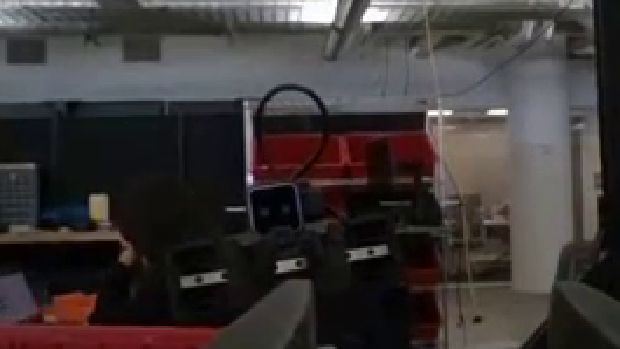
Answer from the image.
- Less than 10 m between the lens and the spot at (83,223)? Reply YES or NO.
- YES
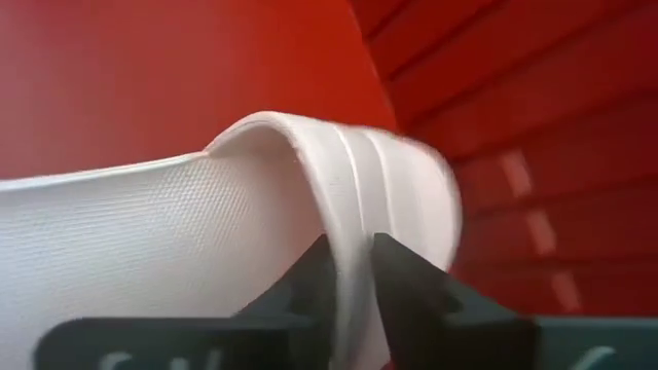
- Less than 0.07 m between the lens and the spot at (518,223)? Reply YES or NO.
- NO
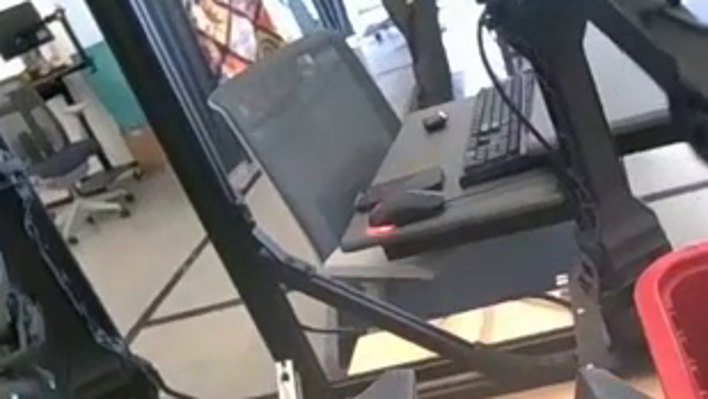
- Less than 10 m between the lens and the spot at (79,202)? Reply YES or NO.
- YES
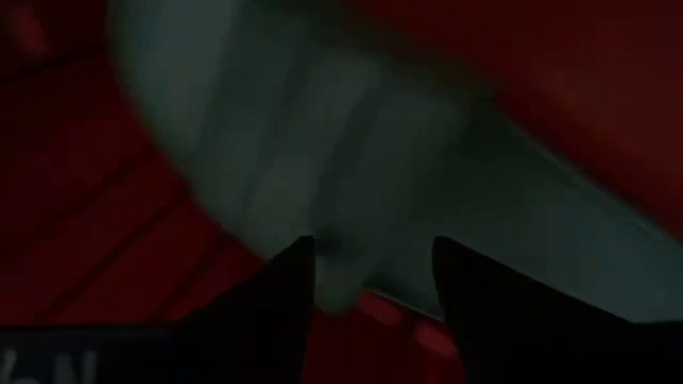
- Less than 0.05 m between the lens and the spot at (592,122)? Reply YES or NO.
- NO
